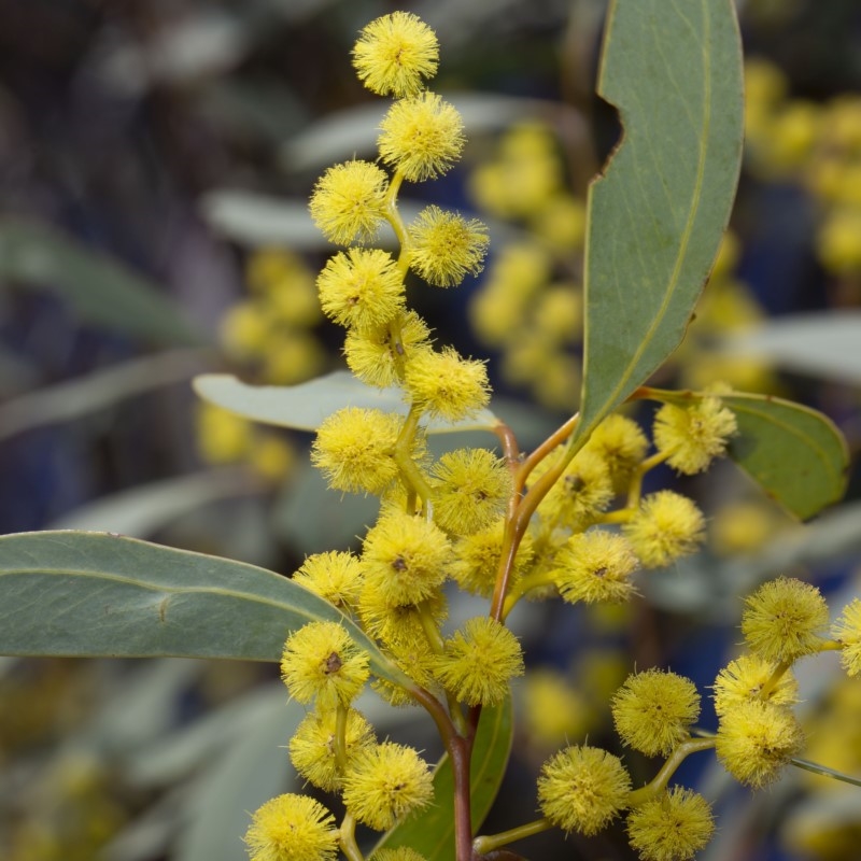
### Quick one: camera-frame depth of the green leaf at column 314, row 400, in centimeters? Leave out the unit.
22.8

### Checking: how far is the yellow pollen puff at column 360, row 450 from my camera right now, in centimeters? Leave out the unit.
18.1

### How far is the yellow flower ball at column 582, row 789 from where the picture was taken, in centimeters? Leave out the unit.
17.4

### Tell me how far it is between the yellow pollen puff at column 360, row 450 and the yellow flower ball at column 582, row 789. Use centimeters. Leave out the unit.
4.1

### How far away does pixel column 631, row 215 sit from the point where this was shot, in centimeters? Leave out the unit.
18.7

